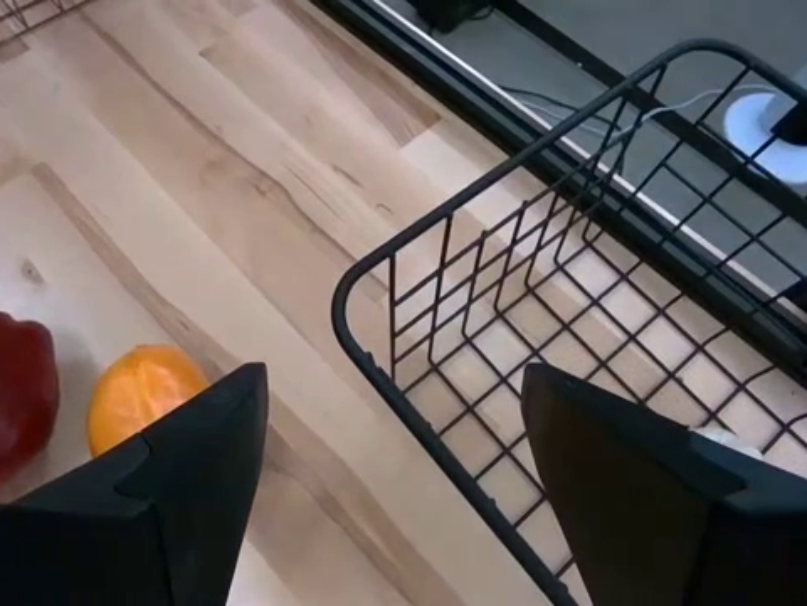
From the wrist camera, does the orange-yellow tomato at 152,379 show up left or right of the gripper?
Left

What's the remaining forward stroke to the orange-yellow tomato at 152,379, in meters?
0.110 m

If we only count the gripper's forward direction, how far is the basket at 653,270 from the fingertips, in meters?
0.215 m

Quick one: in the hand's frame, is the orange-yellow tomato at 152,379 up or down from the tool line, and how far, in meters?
Down 0.058 m

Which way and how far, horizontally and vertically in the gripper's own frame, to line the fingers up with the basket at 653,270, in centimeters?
Right 16.6 cm and down 4.2 cm

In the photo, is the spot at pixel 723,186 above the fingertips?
Yes

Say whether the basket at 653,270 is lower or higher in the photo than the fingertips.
Higher

